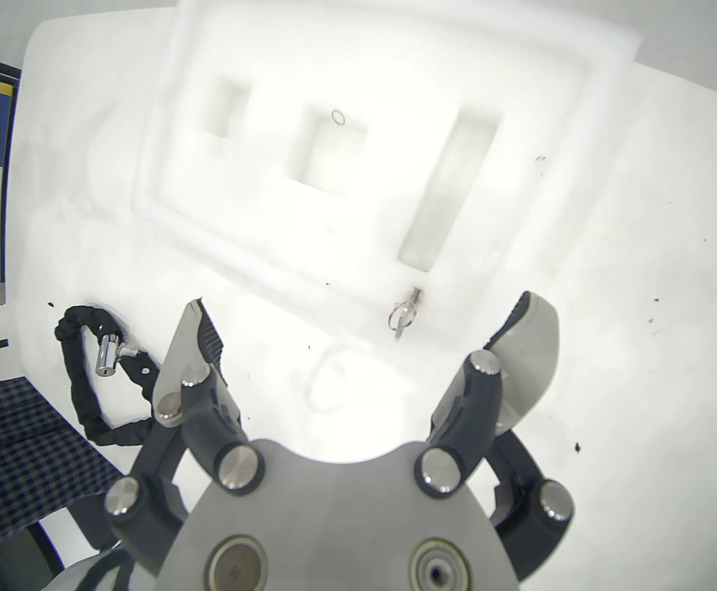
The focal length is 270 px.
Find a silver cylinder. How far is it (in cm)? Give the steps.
Pixel: (108, 353)
Edges: (104, 376), (111, 335)
Size in the image = √((111 - 104)² + (376 - 335)²) = 42 px
Real size ≈ 4.7 cm
Distance from the camera = focal length × real size / size in the image = 270 × 4.7 / 42 = 30.2 cm
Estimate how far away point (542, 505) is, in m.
0.061
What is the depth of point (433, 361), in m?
0.166
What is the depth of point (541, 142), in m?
0.137
